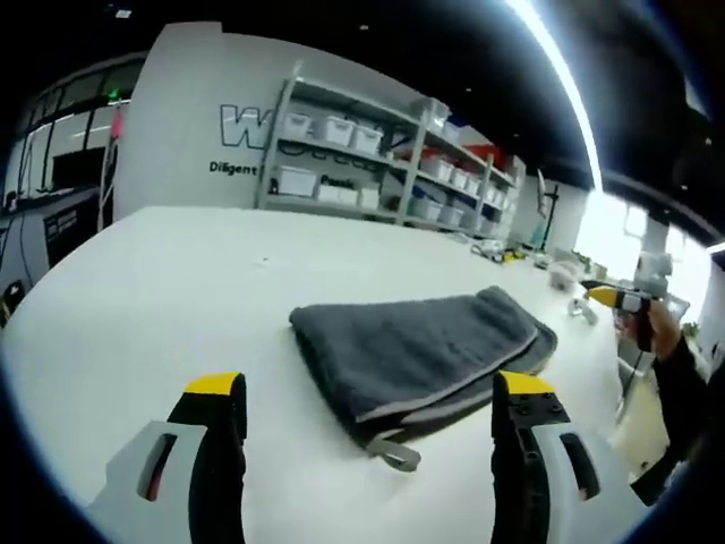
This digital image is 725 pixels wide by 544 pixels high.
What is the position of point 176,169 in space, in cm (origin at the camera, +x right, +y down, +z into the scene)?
(-192.9, -103.8, 170.1)

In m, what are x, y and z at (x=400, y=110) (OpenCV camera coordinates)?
(0.478, -2.231, 2.763)

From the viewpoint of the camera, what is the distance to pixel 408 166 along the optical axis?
2.451 meters

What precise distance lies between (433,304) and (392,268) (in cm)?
23.4

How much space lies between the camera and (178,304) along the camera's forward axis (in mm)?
225

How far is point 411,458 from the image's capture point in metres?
0.107

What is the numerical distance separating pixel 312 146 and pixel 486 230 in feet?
10.876

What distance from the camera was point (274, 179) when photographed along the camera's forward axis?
216.5 cm

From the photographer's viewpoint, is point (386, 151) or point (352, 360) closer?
point (352, 360)

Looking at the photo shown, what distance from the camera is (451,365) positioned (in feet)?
0.674

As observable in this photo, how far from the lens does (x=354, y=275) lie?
1.481 feet

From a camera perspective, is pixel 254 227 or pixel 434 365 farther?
pixel 254 227

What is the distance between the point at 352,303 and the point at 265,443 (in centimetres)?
24.4

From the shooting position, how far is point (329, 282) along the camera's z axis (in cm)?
39.9

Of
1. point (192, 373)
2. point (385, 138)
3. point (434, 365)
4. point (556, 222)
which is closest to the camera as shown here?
point (192, 373)

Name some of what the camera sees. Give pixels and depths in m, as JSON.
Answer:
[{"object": "white table", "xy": [171, 294], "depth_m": 0.237}, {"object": "dark grey towel", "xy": [419, 351], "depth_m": 0.217}]

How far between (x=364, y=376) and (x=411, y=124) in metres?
2.833

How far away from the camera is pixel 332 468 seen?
0.114 m
